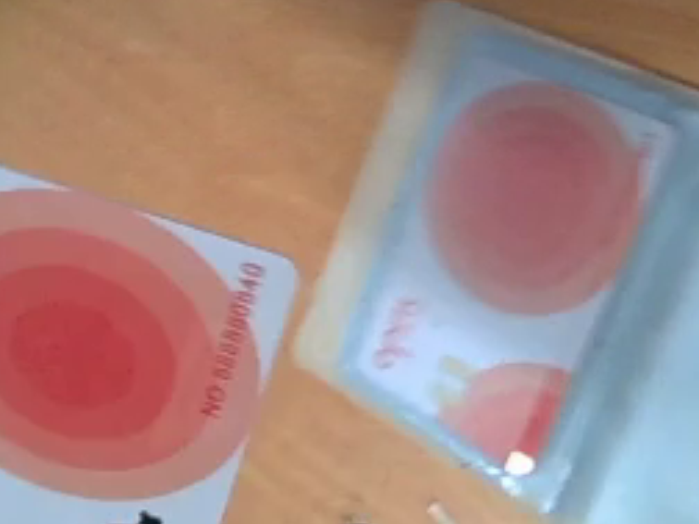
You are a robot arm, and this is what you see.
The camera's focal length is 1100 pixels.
[request] What is the distance between the camera and the red disc seen at (531, 201)? Round it.
[reply] 0.25 meters
[request] What's the grasp width for the red disc seen at (531, 201)? Round it.
[reply] 0.05 meters
